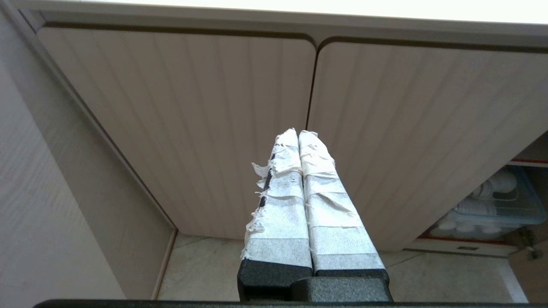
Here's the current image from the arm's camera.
<question>How far is the closed ribbed doors near [192, 128] from me, looking through this camera?</question>
<answer>22.1 in</answer>
<question>How far is the spot at pixel [452, 173] from me, looking through this camera?</question>
<answer>23.8 in</answer>
<question>How far is the spot at pixel [122, 148] from me, looking through this camera?</question>
<answer>25.3 in</answer>
<question>How far is the spot at pixel [33, 63] from me, looking through this camera?</question>
<answer>18.4 in</answer>
<question>How far is the spot at pixel [502, 26] from me, looking through this camera?</question>
<answer>13.7 in</answer>
<question>How far is the spot at pixel [493, 158] from me, looking through this camera?</question>
<answer>21.7 in</answer>
